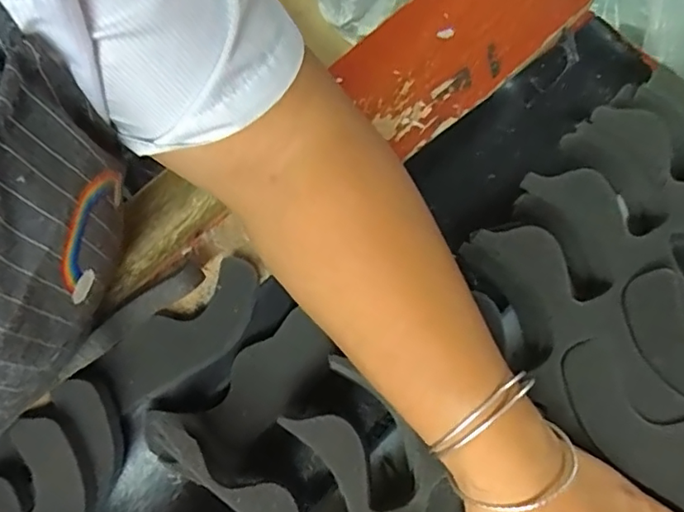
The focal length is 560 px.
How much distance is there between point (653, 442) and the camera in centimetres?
31.7

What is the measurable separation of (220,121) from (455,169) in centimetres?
26.6

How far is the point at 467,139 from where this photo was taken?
1.592 ft

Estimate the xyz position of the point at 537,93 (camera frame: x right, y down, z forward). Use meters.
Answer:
(0.170, -0.141, 0.491)

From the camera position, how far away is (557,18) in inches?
18.53

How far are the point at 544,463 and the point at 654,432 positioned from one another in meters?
0.09

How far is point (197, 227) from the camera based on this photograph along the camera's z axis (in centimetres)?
41.1

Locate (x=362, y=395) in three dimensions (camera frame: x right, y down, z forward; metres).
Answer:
(0.015, 0.102, 0.412)

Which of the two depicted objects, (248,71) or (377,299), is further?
(377,299)

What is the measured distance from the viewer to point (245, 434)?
37.2cm

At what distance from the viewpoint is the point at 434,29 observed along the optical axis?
19.30 inches

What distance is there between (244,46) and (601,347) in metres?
0.26

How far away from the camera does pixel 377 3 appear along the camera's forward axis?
4.785 ft

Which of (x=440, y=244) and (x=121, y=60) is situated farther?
(x=440, y=244)

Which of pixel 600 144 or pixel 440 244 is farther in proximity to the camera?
pixel 600 144

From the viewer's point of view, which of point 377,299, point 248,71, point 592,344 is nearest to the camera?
point 248,71

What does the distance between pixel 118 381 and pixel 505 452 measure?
0.826 ft

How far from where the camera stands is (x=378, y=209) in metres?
0.28

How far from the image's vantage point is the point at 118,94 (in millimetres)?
237

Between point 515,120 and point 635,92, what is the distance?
94 millimetres

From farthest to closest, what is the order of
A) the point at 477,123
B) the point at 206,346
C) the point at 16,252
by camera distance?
the point at 477,123, the point at 206,346, the point at 16,252

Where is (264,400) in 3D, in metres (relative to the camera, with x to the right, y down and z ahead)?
(-0.054, 0.100, 0.391)

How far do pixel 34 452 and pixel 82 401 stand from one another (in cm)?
3.8
